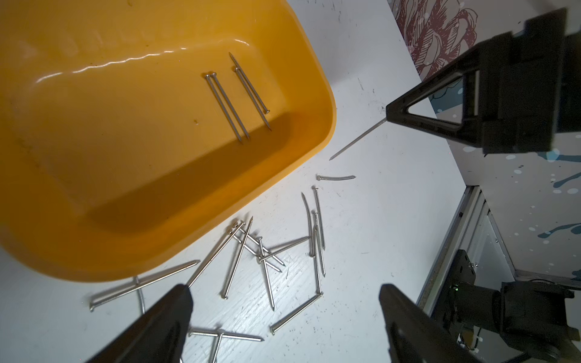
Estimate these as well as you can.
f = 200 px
The displacement from the fingertips to the nail seen at column 208, row 80 in the end-effector frame is 81 millimeters left, 77 millimeters up and 170 millimeters forward.
